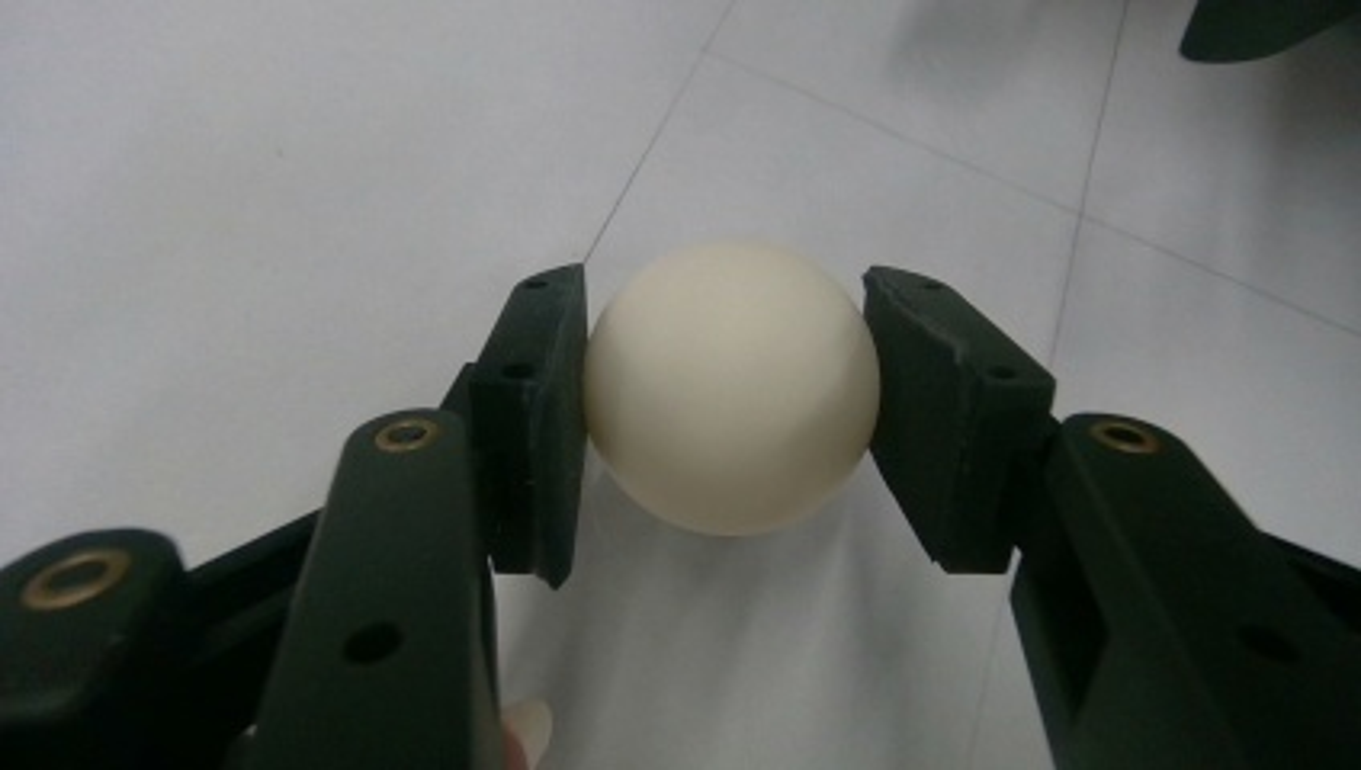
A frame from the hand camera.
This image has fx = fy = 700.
Query: Can I get the width of the white ball in cm? No need to be exact.
Result: 3 cm
Query: Tell me the distance from the camera to the white ball.
A: 7 cm B: 11 cm
Result: A
